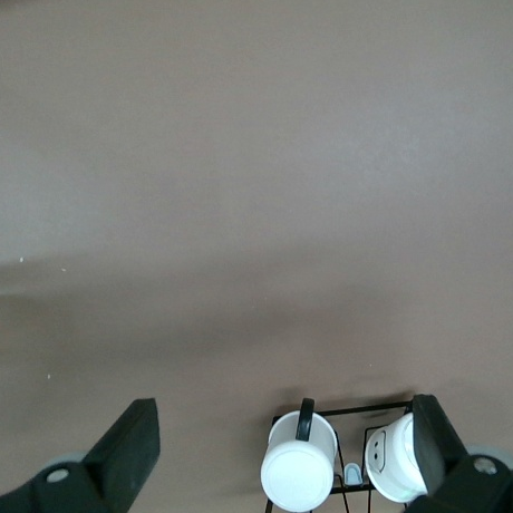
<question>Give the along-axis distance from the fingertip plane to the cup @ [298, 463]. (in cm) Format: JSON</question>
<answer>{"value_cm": 31}</answer>
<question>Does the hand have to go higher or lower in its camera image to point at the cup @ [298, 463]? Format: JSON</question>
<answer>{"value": "down"}</answer>
